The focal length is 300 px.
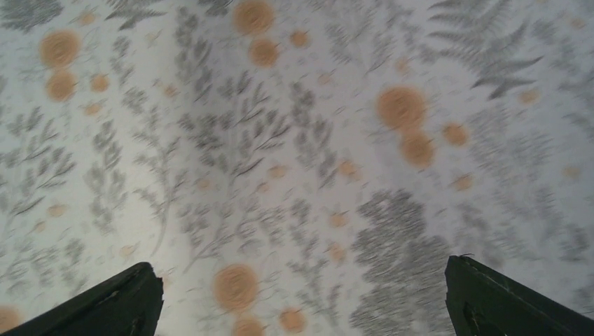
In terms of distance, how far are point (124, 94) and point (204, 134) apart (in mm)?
90

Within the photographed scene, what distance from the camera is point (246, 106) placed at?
0.28m

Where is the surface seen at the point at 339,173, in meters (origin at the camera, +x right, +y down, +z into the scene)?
(0.037, 0.003, 0.273)

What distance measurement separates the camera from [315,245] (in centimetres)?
26.2

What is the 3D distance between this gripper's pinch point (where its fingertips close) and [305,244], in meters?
0.17

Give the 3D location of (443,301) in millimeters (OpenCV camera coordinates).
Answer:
(123, 111, 253)

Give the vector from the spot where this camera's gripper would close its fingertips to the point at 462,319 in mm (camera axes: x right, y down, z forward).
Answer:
(45, 9, -10)

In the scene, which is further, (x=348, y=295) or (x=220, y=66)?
(x=220, y=66)

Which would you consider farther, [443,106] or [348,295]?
[443,106]

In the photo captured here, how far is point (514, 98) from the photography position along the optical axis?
11.14 inches

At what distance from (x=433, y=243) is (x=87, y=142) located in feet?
1.08

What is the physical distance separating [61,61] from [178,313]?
26.8 centimetres

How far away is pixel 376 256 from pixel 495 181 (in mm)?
128

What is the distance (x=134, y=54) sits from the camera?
0.29 meters

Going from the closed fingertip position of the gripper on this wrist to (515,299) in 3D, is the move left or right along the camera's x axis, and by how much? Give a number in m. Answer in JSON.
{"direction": "right", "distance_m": 0.045}

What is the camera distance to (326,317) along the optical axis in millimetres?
252

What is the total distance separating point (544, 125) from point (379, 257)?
0.653 feet

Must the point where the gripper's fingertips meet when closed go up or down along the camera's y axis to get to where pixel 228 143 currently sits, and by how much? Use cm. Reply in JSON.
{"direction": "up", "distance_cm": 5.9}

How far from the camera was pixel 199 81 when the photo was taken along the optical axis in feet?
0.95

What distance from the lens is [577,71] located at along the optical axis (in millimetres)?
287

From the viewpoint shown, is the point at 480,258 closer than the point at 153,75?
Yes

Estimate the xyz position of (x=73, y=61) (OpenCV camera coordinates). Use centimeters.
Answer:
(-22.3, -10.9, 29.5)

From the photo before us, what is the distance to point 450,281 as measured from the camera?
0.09 meters

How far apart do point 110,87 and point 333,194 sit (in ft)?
0.78

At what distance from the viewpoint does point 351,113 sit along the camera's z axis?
0.28 meters
